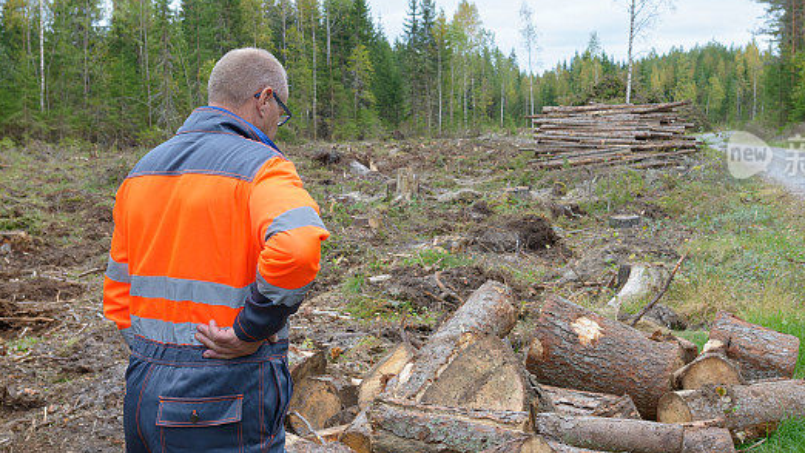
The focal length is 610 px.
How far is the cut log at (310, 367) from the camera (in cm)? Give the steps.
Edge pixels: (295, 346), (295, 387)
Physical size ~ 28.1 cm
Apparent size = 387 - 346 = 41 px
Depth = focal length * physical size / apparent size = 610 * 28.1 / 41 = 418.1 cm
